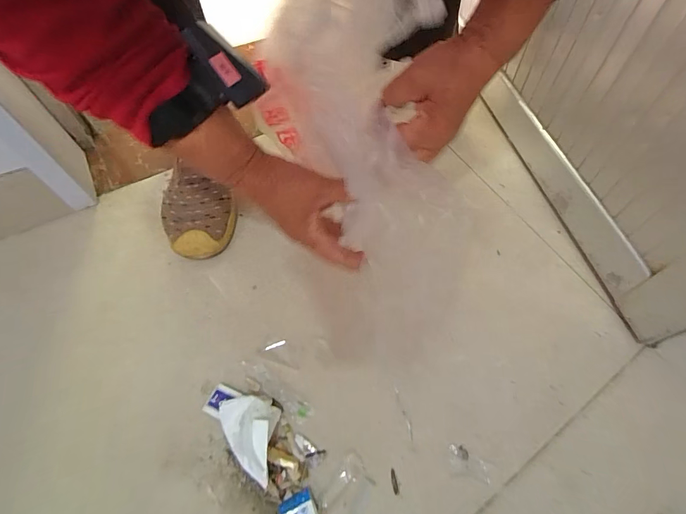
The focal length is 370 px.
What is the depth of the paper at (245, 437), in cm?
38.3
